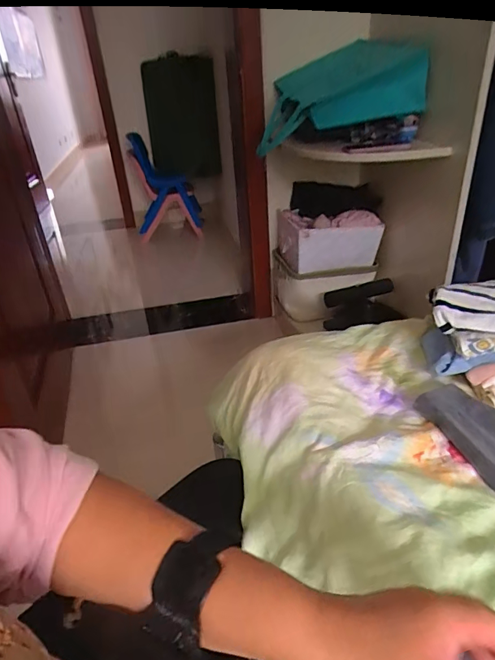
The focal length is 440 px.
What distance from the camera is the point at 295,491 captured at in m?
0.49

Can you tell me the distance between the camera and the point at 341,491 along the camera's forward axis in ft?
1.50

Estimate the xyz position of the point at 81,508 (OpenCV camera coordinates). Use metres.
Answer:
(-0.110, 0.119, 0.290)

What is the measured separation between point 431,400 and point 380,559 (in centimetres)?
22.7

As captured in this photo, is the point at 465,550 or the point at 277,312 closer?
the point at 465,550

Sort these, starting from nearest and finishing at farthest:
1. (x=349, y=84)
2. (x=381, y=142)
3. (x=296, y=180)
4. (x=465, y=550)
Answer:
(x=465, y=550) → (x=349, y=84) → (x=381, y=142) → (x=296, y=180)

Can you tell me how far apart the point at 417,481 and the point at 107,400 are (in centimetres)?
168.7

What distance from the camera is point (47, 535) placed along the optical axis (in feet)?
0.90

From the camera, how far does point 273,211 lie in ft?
5.34

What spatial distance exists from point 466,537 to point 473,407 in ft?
0.62

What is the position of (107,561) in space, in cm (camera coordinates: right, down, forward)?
(-9.2, 15.2, 28.6)

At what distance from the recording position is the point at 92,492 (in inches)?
11.76

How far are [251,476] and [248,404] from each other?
0.362 ft

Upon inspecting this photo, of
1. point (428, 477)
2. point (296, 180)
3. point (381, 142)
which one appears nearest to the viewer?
point (428, 477)

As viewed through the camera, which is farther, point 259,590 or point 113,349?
point 113,349

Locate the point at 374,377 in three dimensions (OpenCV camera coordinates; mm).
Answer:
(185, 69, 637)

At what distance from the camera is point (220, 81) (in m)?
1.70

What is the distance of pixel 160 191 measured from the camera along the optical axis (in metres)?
2.54

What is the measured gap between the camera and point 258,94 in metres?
1.47

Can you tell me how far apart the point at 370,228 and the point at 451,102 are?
0.42 m

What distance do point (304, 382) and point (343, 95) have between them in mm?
796

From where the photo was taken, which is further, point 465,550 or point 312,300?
point 312,300

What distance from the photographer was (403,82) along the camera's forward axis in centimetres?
105.9
